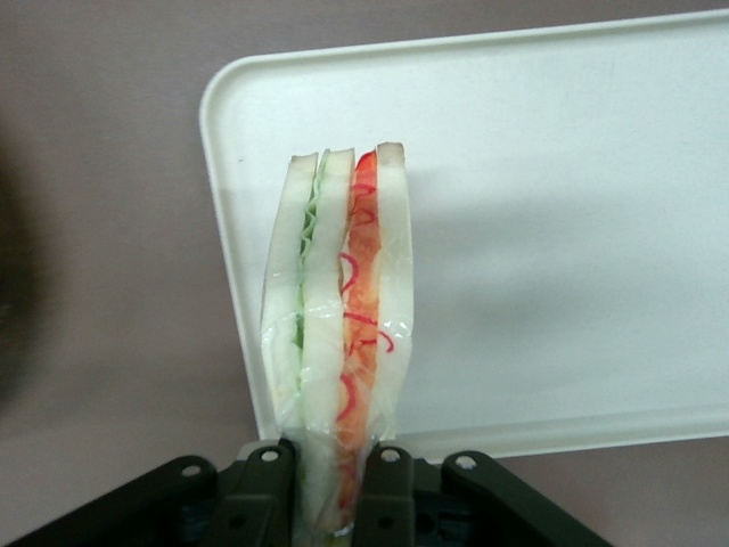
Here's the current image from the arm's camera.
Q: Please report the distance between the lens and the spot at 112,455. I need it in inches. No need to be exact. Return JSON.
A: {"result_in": 12}
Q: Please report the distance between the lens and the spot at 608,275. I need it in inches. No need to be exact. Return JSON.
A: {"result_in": 11}
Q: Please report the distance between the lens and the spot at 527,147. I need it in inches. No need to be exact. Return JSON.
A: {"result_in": 10}
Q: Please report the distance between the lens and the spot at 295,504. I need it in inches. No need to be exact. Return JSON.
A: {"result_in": 5}
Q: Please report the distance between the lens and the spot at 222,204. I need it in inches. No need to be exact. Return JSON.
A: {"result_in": 10}
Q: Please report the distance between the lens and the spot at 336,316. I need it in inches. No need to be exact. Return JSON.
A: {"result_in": 6}
